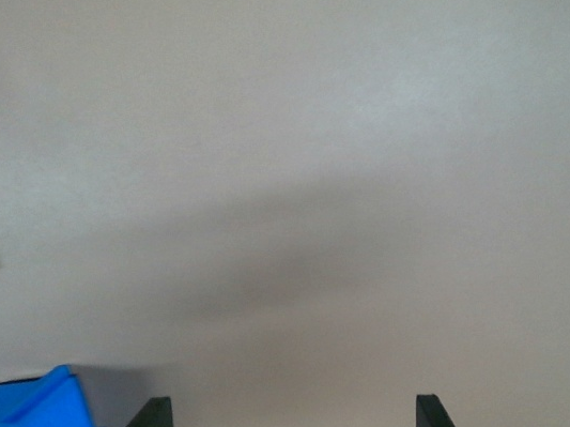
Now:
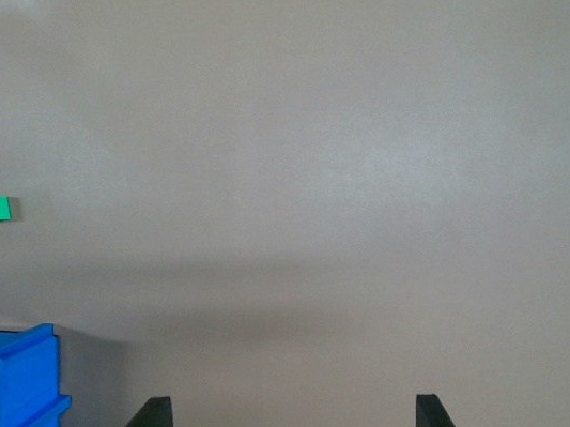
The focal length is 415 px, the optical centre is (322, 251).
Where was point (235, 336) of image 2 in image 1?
[251, 340]
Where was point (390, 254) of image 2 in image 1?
[398, 220]
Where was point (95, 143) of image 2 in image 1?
[48, 171]
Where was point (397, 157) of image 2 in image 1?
[383, 107]
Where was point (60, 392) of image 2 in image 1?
[94, 426]
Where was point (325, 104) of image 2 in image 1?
[285, 63]
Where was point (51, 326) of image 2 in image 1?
[66, 368]
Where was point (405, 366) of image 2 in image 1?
[439, 336]
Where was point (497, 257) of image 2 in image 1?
[523, 197]
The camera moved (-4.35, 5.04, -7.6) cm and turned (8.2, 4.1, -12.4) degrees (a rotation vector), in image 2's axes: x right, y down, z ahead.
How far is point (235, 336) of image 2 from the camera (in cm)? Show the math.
Same point in image 1: (251, 340)
Lens distortion: small
Corrected for the turn = (251, 340) rotated by (-8.2, -4.1, 12.4) degrees = (191, 384)
Disparity in y = 384 − 336 = 48 px
Pixels from centre = 384 − 251 = 133 px
Depth = (focal length × move down − pixels from centre × move ahead) ÷ disparity = (415 × 5.04 − 133 × (-7.6)) ÷ 48 = (2091.6 − (-1010.8)) ÷ 48 = 3102.4 ÷ 48 = 64.6 cm
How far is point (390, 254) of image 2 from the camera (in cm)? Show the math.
Same point in image 1: (398, 220)
Lens distortion: small
Corrected for the turn = (398, 220) rotated by (-8.2, -4.1, 12.4) degrees = (366, 293)
Disparity in y = 293 − 254 = 39 px
Pixels from centre = 293 − 251 = 42 px
Depth = (focal length × move down − pixels from centre × move ahead) ÷ disparity = (415 × 5.04 − 42 × (-7.6)) ÷ 39 = (2091.6 − (-319.2)) ÷ 39 = 2410.8 ÷ 39 = 61.8 cm
